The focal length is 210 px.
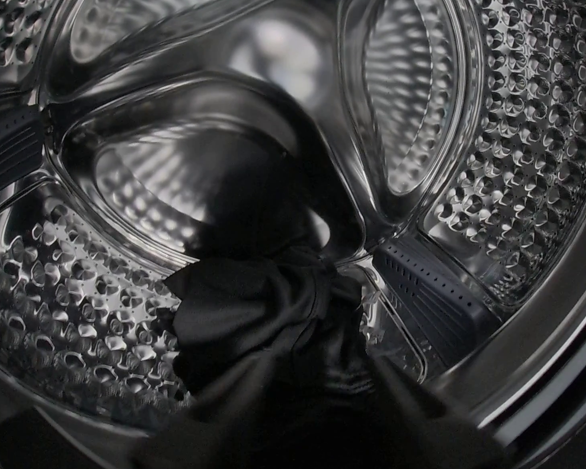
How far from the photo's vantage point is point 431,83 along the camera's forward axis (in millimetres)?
190

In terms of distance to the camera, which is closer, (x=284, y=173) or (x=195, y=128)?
(x=195, y=128)

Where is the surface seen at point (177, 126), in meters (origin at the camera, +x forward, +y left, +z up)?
(0.160, 0.103, 0.094)

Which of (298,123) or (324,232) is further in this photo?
(324,232)

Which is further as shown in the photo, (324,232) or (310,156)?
(324,232)

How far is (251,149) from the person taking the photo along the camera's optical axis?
0.627ft

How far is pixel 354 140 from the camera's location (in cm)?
19.2

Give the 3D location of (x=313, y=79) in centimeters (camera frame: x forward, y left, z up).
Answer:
(15.0, -1.4, 13.0)

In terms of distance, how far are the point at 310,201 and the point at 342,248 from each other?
84 millimetres

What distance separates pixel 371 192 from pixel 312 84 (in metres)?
0.137

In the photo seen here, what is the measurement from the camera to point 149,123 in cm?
15.2

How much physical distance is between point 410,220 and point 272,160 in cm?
20.9

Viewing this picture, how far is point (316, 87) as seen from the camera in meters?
0.154

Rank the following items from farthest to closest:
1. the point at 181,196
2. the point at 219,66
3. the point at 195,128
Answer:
the point at 181,196
the point at 195,128
the point at 219,66

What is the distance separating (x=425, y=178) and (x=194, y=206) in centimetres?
29.6

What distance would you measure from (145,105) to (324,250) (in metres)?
0.251

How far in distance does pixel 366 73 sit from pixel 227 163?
0.516ft

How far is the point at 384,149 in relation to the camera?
21.4 centimetres

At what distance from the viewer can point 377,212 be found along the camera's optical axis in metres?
0.253

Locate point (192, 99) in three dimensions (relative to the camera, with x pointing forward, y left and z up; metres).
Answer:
(0.147, 0.085, 0.111)

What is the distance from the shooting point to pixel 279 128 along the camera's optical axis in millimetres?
181

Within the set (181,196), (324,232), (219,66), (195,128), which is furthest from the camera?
(324,232)

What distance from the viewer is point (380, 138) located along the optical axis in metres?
0.204
